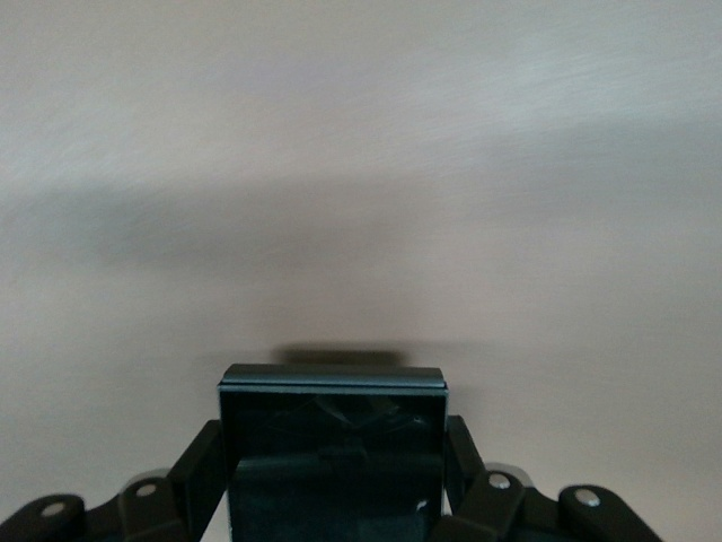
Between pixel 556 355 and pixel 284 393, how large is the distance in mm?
105

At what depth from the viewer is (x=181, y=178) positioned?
15.0cm

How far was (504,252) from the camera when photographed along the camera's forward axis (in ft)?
0.515

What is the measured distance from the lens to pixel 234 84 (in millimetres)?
143

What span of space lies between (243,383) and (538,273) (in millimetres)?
109

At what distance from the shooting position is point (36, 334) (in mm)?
163

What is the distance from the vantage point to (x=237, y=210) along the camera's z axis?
0.153m

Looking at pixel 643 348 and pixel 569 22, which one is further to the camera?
pixel 643 348

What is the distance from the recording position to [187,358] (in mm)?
166

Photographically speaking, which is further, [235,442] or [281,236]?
[281,236]

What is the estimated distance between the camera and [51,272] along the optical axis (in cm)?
15.8

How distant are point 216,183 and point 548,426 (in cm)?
15.8

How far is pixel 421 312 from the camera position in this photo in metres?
0.162

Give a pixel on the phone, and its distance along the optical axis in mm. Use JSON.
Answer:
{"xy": [331, 446], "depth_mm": 131}

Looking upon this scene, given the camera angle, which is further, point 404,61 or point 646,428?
point 646,428

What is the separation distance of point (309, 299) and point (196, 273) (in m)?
0.042

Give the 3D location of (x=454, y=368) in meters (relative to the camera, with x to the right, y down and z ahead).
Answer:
(0.035, 0.037, 0.168)

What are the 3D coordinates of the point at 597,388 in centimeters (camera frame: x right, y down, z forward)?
(9.2, 4.6, 17.1)
